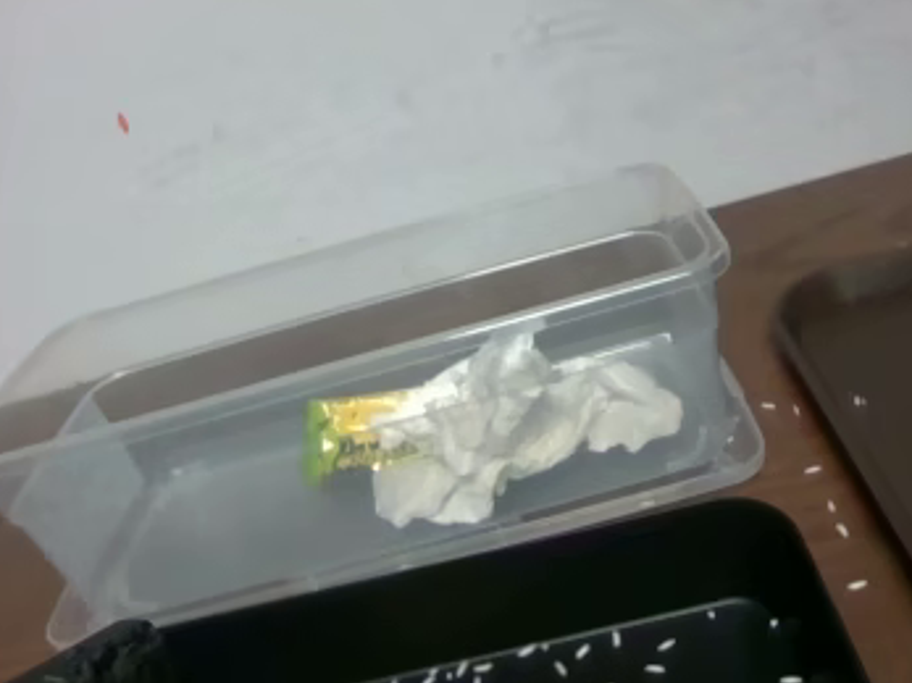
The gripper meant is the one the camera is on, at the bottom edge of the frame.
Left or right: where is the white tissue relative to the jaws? left
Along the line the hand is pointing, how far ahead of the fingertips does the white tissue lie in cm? 23.5
